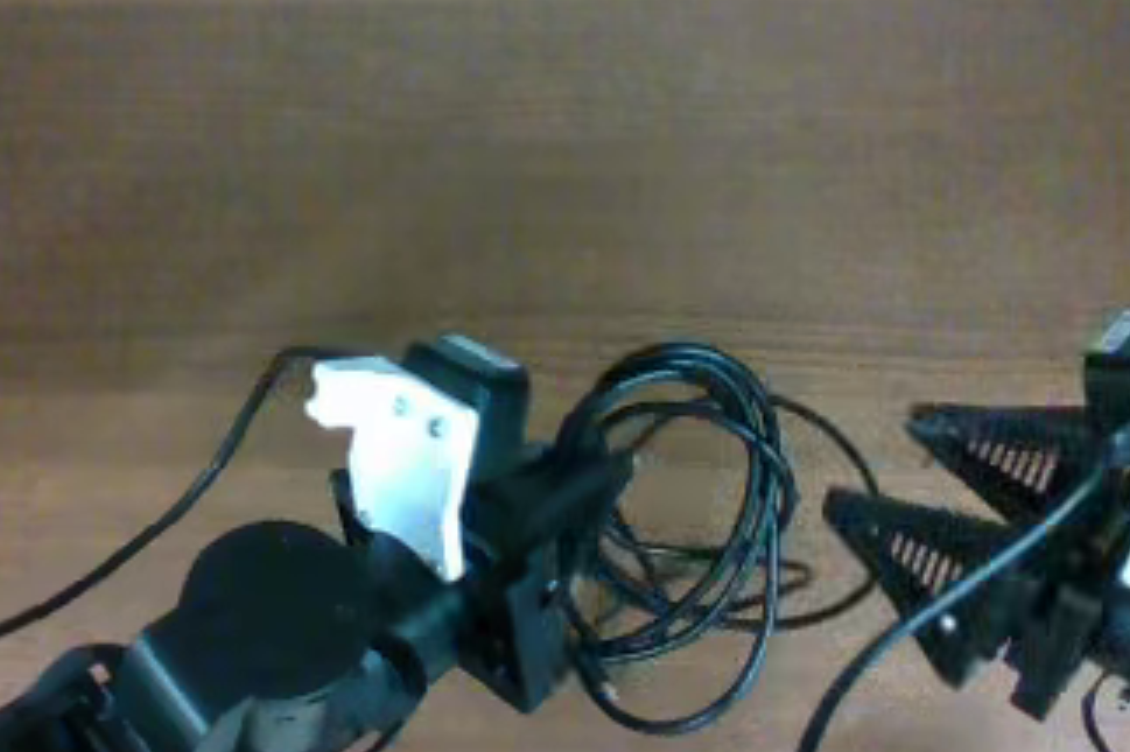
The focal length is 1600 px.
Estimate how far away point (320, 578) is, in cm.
46.6
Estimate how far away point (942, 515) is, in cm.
56.3
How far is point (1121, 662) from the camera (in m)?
0.56
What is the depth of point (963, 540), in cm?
54.8
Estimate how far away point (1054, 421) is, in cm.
60.6
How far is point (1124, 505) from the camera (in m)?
0.56
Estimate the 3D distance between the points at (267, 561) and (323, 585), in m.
0.02
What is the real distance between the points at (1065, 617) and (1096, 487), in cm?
5.7
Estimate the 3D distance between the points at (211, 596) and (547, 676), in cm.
15.0
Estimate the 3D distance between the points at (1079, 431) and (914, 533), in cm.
8.4
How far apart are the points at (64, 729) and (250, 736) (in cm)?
7.4
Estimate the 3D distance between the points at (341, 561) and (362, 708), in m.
0.09
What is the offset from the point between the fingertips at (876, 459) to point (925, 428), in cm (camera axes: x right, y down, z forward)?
2.5, -1.1, 2.0
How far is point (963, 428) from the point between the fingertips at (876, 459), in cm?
3.9
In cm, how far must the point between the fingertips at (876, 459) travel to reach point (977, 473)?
4.7
